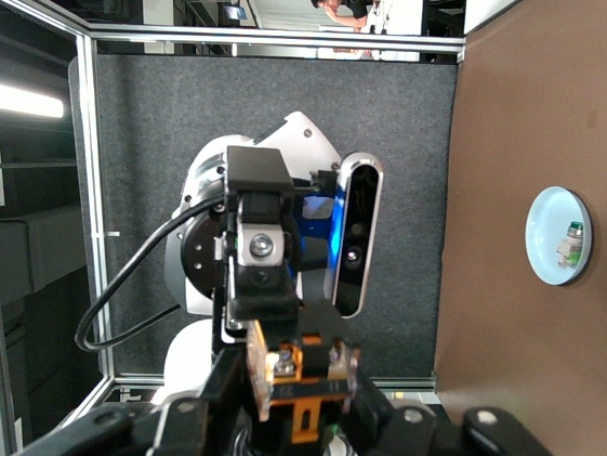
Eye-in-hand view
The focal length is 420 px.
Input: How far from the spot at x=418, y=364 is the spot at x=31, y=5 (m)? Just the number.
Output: 1.61
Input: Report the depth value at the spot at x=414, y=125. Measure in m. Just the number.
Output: 1.39
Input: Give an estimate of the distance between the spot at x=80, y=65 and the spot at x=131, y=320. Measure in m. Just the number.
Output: 0.88
